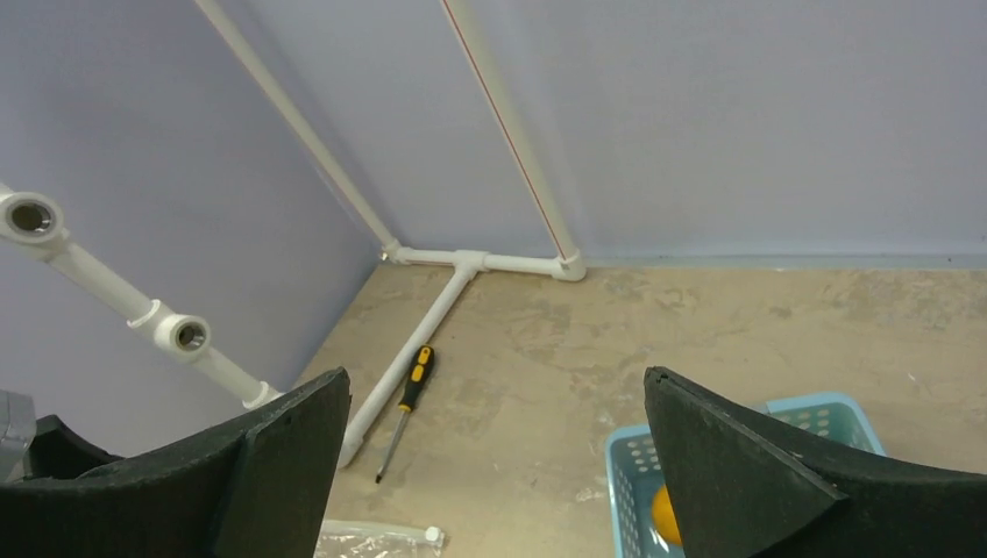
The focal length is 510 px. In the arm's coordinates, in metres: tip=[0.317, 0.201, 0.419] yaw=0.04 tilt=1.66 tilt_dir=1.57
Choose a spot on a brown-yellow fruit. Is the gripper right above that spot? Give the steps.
Brown-yellow fruit: pixel (662, 526)
Spot straight below the gripper: below the picture
Gap right in the picture ≈ 0.004 m
Gap up in the picture ≈ 0.096 m
Picture right, in the arm's axes = (cos(yaw), sin(yaw)) = (cos(0.04), sin(0.04)) = (0.999, 0.040)
Picture up, in the arm's axes = (-sin(yaw), cos(yaw)) = (-0.040, 0.999)
Move = gap right * picture right + gap up * picture up = 0.004 * (0.999, 0.040) + 0.096 * (-0.040, 0.999) = (0.000, 0.096) m
New position = tip + move = (0.317, 0.201) + (0.000, 0.096) = (0.317, 0.297) m
Distance to move = sqrt(0.000^2 + 0.096^2) = 0.096 m
Lined up (within 0.02 m)? 0.096 >= 0.02, so no
